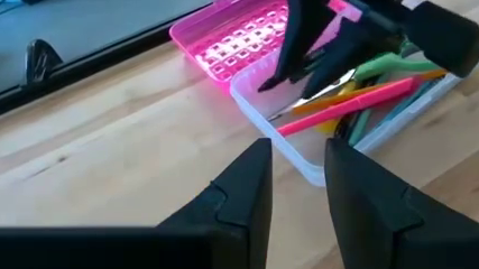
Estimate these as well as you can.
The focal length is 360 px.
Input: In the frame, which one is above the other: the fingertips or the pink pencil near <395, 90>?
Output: The pink pencil near <395, 90> appears above the fingertips in the frame.
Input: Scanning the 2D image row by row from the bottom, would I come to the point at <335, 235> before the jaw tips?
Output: Yes.
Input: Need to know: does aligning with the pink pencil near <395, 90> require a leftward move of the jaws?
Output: no
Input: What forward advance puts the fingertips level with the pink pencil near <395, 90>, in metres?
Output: Something like 0.204 m.
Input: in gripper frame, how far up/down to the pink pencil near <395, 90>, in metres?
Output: Shift 0.049 m down.
